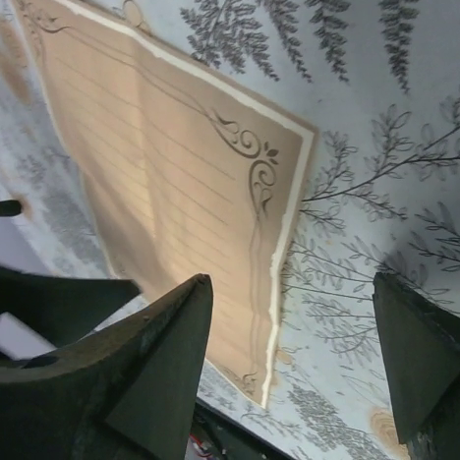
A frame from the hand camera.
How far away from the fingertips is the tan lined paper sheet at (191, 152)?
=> About 77 millimeters
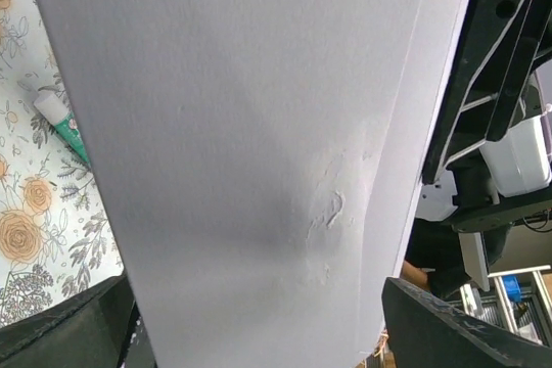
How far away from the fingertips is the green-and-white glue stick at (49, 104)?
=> About 312 millimeters
